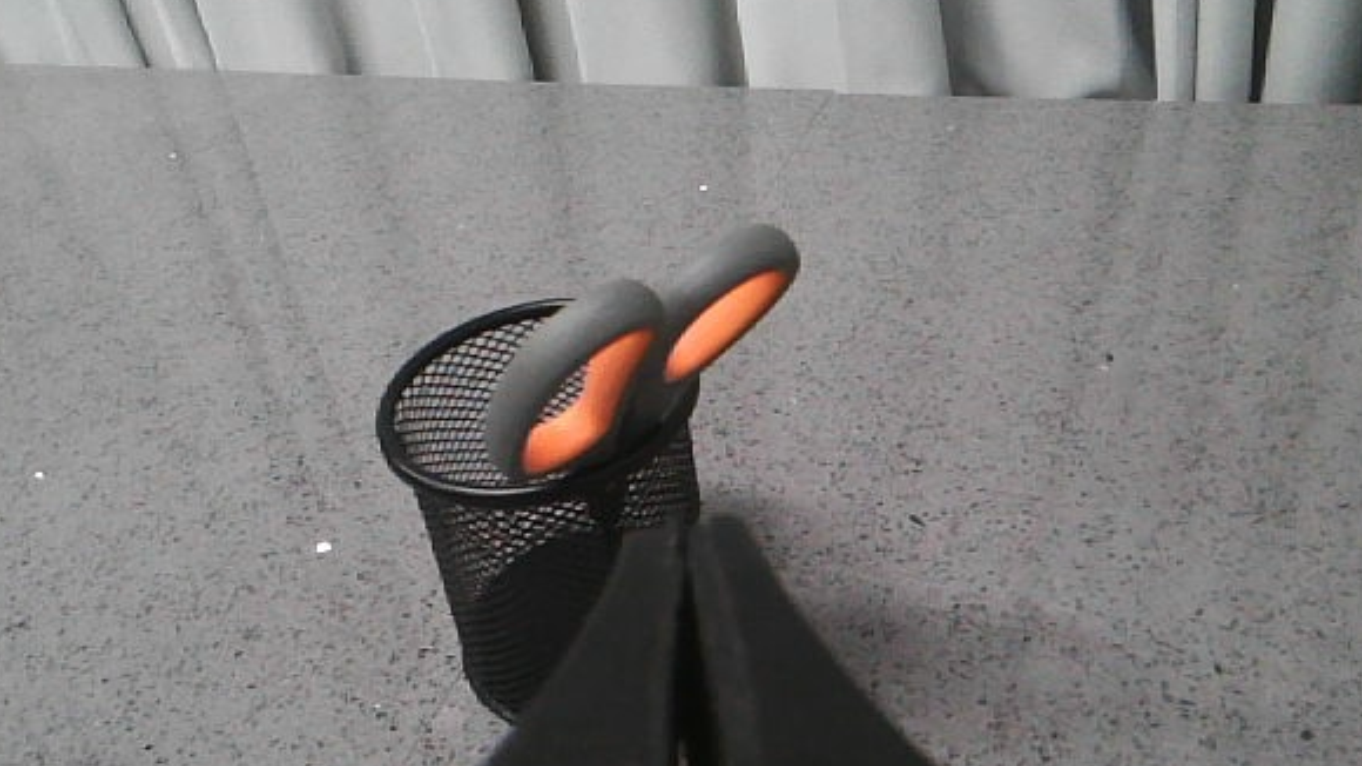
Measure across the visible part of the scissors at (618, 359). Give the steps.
True size ~ 7.8 cm
Endpoints: (496, 461), (776, 228)
Size in pixels = sqrt((776 - 496)**2 + (461 - 228)**2) = 364 px
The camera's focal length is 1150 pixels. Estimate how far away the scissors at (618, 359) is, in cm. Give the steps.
Depth = focal length * true size / size in pixels = 1150 * 7.8 / 364 = 24.6 cm
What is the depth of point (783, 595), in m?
0.096
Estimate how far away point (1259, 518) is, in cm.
37.7
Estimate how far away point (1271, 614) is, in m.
0.344
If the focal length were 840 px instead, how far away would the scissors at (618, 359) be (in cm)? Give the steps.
Depth = focal length * true size / size in pixels = 840 * 7.8 / 364 = 18.0 cm
